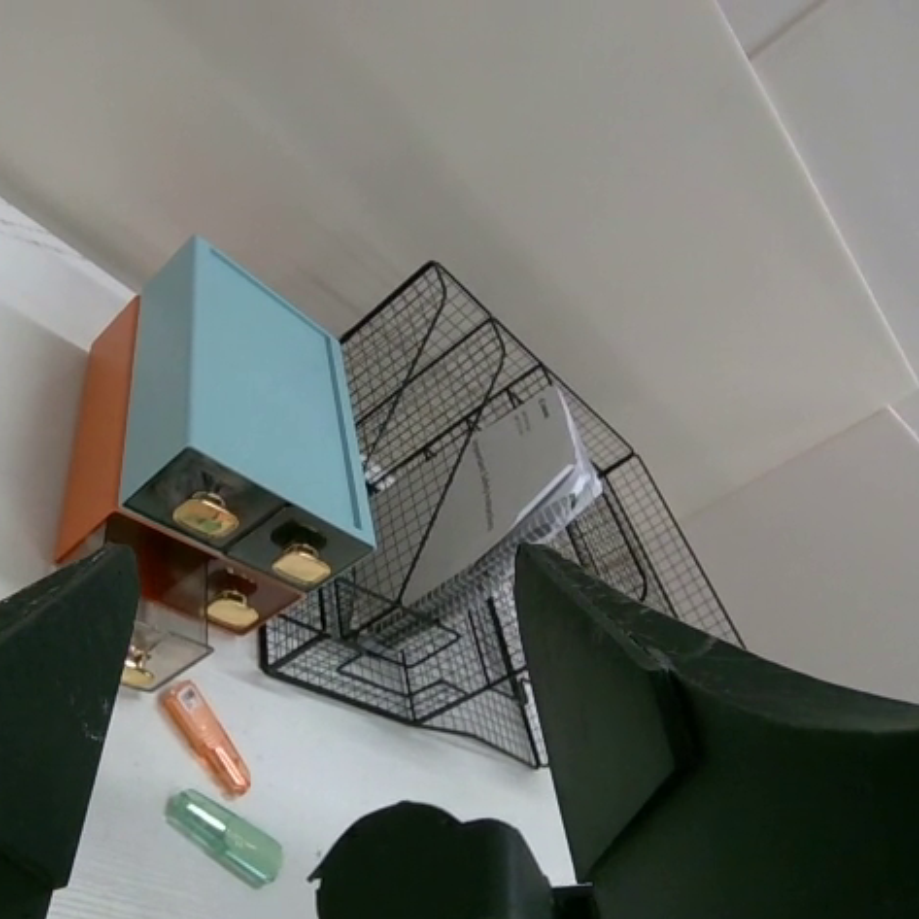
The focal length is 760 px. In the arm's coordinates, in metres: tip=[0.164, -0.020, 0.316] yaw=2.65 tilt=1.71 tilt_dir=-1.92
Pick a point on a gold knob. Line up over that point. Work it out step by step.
Gold knob: at (203, 513)
Where the gripper would land: left of the picture
Error right in the picture: about 0.086 m
Error up in the picture: about 0.234 m
Picture right, in the arm's axes = (cos(yaw), sin(yaw)) = (cos(2.65), sin(2.65)) = (-0.882, 0.472)
Picture up, in the arm's axes = (-sin(yaw), cos(yaw)) = (-0.472, -0.882)
Move = error right * picture right + error up * picture up = 0.086 * (-0.882, 0.472) + 0.234 * (-0.472, -0.882) = (-0.186, -0.166) m
New position = tip + move = (0.164, -0.020) + (-0.186, -0.166) = (-0.022, -0.186) m
Distance to move = sqrt((-0.186)^2 + (-0.166)^2) = 0.249 m
Lined up before the move (within 0.02 m)? 0.249 >= 0.02, so no
